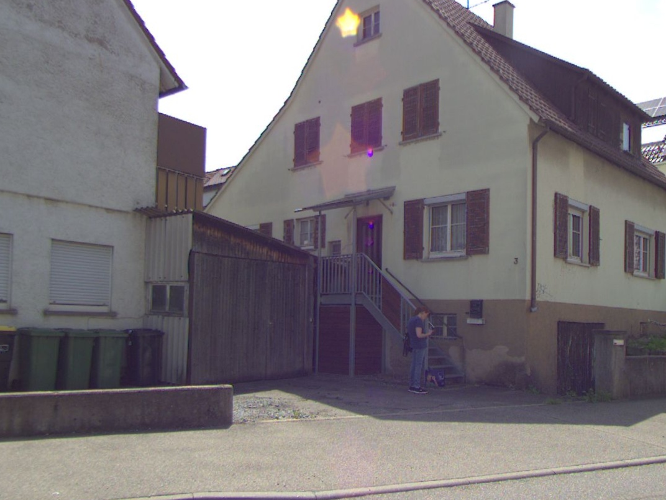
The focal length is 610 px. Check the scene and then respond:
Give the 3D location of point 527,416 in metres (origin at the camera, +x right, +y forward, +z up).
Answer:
(2.82, 8.52, -2.30)

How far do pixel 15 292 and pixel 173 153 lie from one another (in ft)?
14.6

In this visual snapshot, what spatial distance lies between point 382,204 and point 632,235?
772 centimetres

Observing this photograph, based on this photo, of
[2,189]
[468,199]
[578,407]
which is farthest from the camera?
[468,199]

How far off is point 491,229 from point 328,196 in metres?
5.10

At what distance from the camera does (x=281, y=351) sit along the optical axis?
1384 cm

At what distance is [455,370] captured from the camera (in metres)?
12.8

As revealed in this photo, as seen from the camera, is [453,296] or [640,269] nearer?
[453,296]

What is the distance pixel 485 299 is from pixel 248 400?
540 centimetres

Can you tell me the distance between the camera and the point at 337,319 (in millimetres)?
14093

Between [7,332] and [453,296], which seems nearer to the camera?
[7,332]

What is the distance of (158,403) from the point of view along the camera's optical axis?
7.47 m

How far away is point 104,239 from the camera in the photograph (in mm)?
12353

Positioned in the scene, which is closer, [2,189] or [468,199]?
[2,189]

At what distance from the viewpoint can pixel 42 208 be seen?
11.5 metres

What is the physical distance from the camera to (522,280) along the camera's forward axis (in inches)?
475

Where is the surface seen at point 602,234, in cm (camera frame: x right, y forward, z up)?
(670, 1491, 39)

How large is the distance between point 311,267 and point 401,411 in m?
7.01

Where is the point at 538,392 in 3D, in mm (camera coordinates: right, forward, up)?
(3950, 11336, -2612)

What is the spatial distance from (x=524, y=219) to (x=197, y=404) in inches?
299

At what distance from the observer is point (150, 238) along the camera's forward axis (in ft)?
42.2

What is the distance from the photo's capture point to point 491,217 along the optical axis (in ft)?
41.6

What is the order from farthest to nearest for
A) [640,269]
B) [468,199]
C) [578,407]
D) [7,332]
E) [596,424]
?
[640,269]
[468,199]
[7,332]
[578,407]
[596,424]
